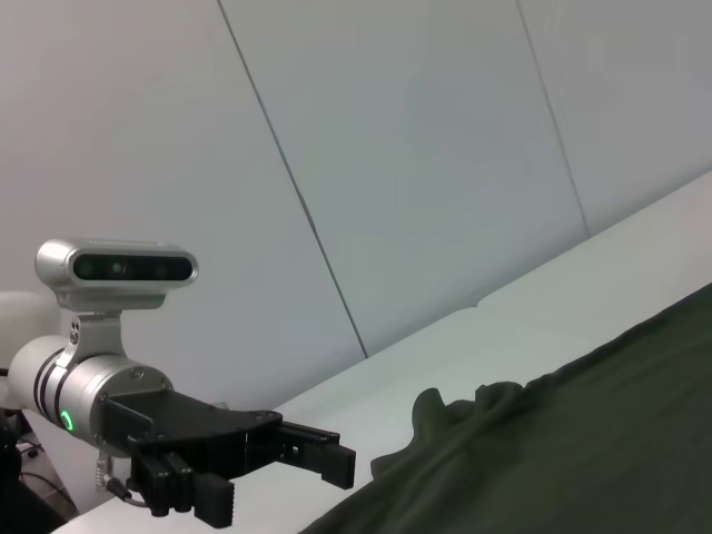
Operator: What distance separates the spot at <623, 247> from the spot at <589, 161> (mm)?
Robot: 167 millimeters.
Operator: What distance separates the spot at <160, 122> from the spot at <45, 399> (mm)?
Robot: 448 millimeters.
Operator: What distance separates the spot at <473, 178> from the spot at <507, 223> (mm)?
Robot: 87 millimeters.
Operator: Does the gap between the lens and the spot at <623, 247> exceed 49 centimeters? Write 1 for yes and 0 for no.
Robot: 1
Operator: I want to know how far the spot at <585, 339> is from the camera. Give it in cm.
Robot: 69.0 centimeters.
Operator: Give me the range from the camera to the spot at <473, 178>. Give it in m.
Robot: 0.941 meters.
